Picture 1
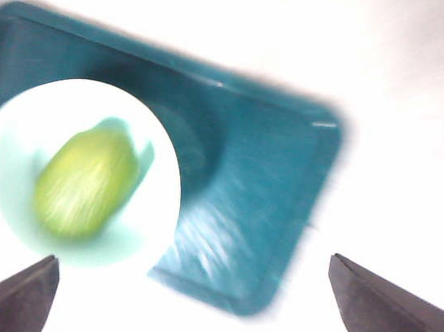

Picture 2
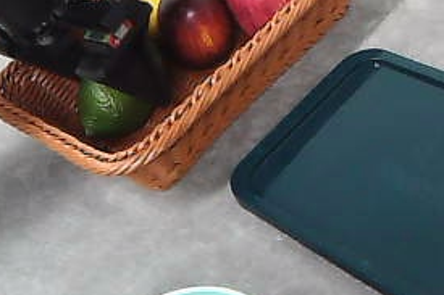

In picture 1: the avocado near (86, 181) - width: 0.05 m
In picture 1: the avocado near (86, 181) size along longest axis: 0.08 m
